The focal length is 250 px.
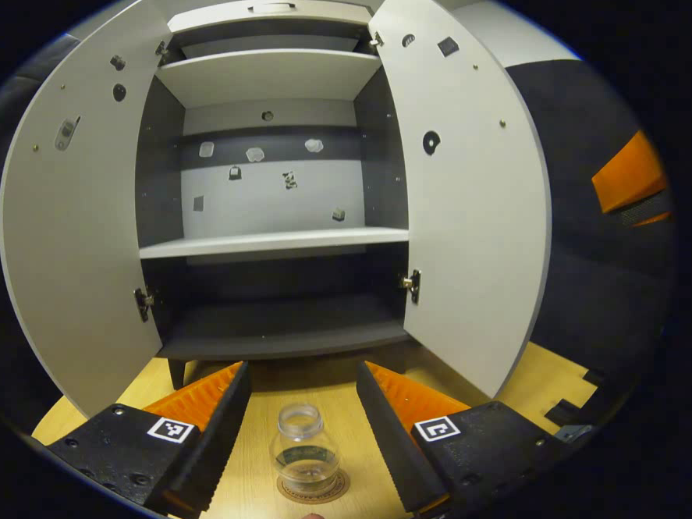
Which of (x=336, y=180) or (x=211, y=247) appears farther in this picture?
(x=336, y=180)

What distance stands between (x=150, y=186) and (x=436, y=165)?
1.654 feet

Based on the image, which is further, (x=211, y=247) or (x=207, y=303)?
(x=207, y=303)

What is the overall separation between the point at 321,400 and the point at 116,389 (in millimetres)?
346

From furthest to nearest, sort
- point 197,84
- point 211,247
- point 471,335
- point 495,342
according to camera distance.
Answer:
point 197,84, point 211,247, point 471,335, point 495,342

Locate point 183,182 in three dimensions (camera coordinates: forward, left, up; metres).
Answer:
(0.521, 0.414, 0.234)

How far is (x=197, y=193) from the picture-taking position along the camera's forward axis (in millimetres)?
541

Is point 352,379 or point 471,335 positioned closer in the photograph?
point 471,335

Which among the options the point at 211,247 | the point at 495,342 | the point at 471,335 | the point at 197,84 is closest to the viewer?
the point at 495,342

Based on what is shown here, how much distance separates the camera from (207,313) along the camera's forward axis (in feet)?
1.591

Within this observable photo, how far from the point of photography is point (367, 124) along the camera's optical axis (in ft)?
1.844

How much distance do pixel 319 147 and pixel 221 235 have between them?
37.6 cm

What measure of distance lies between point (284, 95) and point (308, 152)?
217 millimetres

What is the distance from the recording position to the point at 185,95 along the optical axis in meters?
0.409

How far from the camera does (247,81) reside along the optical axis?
42.9cm

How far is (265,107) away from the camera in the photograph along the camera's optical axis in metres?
0.547

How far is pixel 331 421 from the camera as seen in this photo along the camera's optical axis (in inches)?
13.33

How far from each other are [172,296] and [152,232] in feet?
0.516

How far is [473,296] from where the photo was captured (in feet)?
0.906

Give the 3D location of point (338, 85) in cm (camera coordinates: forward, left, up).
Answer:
(51.6, -0.8, 52.6)

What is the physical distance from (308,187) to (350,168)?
0.136 metres

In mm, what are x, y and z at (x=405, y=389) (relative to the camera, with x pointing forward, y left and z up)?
(112, -34, -76)

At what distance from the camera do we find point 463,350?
28.7 centimetres
